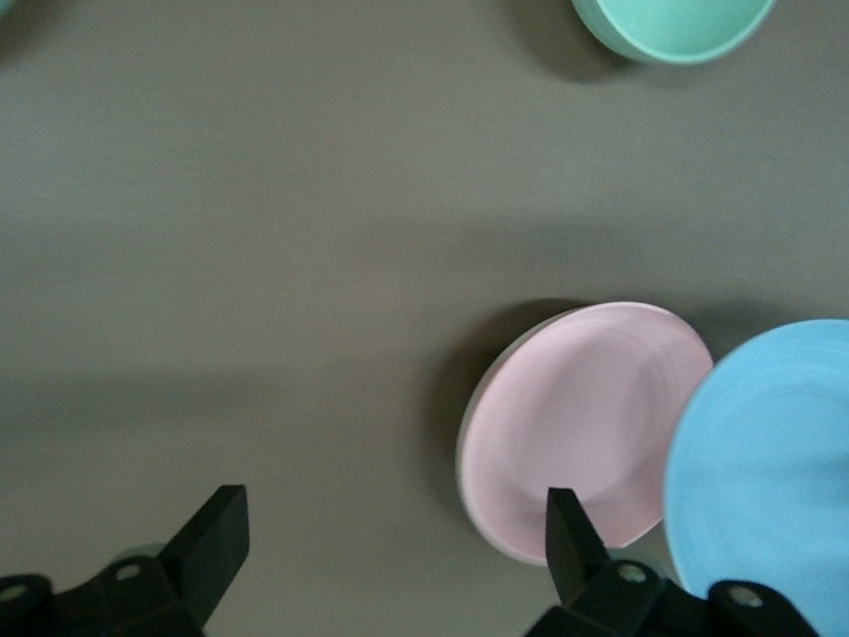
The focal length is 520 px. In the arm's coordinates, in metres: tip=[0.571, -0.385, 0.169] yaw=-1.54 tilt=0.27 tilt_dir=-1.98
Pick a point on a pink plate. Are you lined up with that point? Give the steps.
Pink plate: at (576, 410)
Spot straight below the gripper: (345, 369)
Gap right in the image ≈ 0.157 m
Gap up in the image ≈ -0.040 m
Image right, in the arm's axes = (cos(yaw), sin(yaw)) = (cos(-1.54), sin(-1.54)) = (0.031, -1.000)
Image up, in the arm's axes = (-sin(yaw), cos(yaw)) = (1.000, 0.031)
Move = gap right × image right + gap up × image up = 0.157 × (0.031, -1.000) + (-0.040) × (1.000, 0.031) = (-0.035, -0.158) m
New position = tip + move = (0.571, -0.385) + (-0.035, -0.158) = (0.536, -0.543) m
Length of the move = √((-0.035)² + (-0.158)²) = 0.162 m
Lined up (within 0.02 m)? 0.162 ≥ 0.02, so no
